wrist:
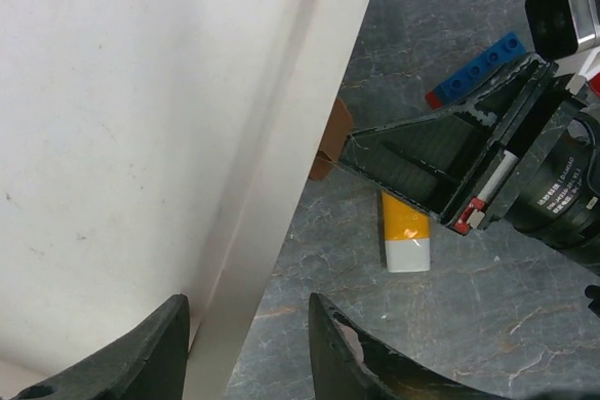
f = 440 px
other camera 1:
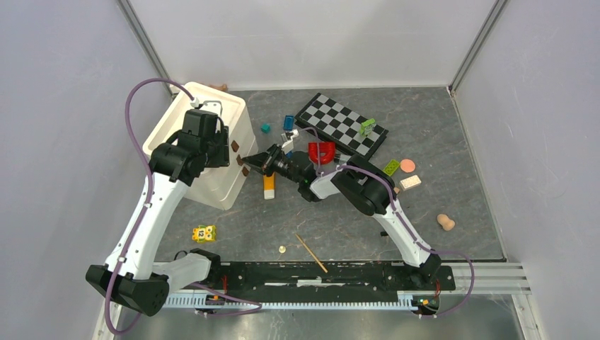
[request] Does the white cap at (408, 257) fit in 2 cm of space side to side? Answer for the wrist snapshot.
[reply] No.
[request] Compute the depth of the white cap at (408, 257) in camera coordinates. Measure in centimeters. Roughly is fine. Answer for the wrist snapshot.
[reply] 36 cm.
